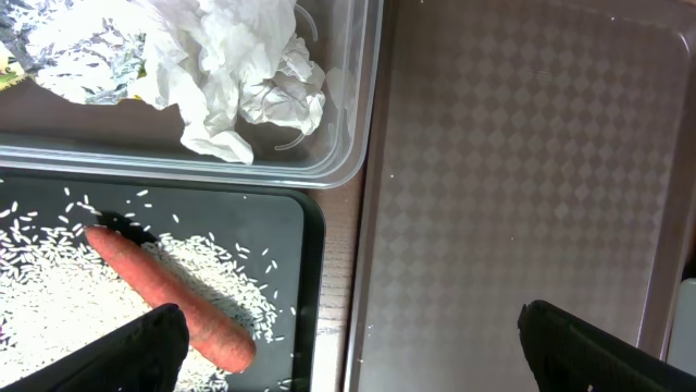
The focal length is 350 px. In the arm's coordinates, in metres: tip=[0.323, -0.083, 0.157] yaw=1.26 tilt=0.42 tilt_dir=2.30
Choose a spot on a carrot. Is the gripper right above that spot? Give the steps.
Carrot: pixel (221, 339)
Spot straight below the gripper: (298, 221)
Offset right in the picture ≈ -0.052 m
Offset up in the picture ≈ -0.071 m
Picture right, in the arm's axes = (cos(yaw), sin(yaw)) = (cos(1.26), sin(1.26)) = (0.306, 0.952)
Picture up, in the arm's axes = (-sin(yaw), cos(yaw)) = (-0.952, 0.306)
Move = offset right × picture right + offset up × picture up = -0.052 × (0.306, 0.952) + (-0.071) × (-0.952, 0.306) = (0.052, -0.071) m
Target = tip + move = (0.323, -0.083) + (0.052, -0.071) = (0.375, -0.154) m
Length of the move = √(0.052² + (-0.071)²) = 0.088 m
Lined up (within 0.02 m)? 0.088 ≥ 0.02, so no
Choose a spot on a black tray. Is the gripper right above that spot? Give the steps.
Black tray: pixel (264, 218)
Spot straight below the gripper: (298, 221)
Offset right in the picture ≈ -0.024 m
Offset up in the picture ≈ 0.002 m
Picture right, in the arm's axes = (cos(yaw), sin(yaw)) = (cos(1.26), sin(1.26)) = (0.306, 0.952)
Picture up, in the arm's axes = (-sin(yaw), cos(yaw)) = (-0.952, 0.306)
Move = offset right × picture right + offset up × picture up = -0.024 × (0.306, 0.952) + 0.002 × (-0.952, 0.306) = (-0.009, -0.022) m
Target = tip + move = (0.323, -0.083) + (-0.009, -0.022) = (0.314, -0.105) m
Length of the move = √((-0.009)² + (-0.022)²) = 0.024 m
Lined up (within 0.02 m)? 0.024 ≥ 0.02, so no
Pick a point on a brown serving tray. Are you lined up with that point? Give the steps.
Brown serving tray: pixel (533, 161)
Spot straight below the gripper: (298, 221)
Offset right in the picture ≈ 0.190 m
Offset up in the picture ≈ 0.044 m
Picture right, in the arm's axes = (cos(yaw), sin(yaw)) = (cos(1.26), sin(1.26)) = (0.306, 0.952)
Picture up, in the arm's axes = (-sin(yaw), cos(yaw)) = (-0.952, 0.306)
Move = offset right × picture right + offset up × picture up = 0.190 × (0.306, 0.952) + 0.044 × (-0.952, 0.306) = (0.016, 0.194) m
Target = tip + move = (0.323, -0.083) + (0.016, 0.194) = (0.339, 0.111) m
Length of the move = √(0.016² + 0.194²) = 0.195 m
Lined up (within 0.02 m)? 0.195 ≥ 0.02, so no
